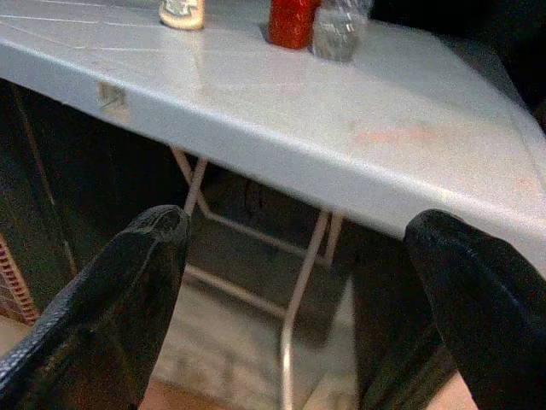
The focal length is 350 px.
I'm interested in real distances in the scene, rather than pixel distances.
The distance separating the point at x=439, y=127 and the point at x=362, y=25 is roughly 19.5 centimeters.
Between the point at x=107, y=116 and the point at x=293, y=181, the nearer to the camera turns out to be the point at x=293, y=181.
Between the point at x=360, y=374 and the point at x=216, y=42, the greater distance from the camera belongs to the point at x=360, y=374.
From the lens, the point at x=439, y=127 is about 27.8 centimeters away.
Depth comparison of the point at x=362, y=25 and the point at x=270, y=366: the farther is the point at x=270, y=366.
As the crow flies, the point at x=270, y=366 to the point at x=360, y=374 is 22.7 centimeters.
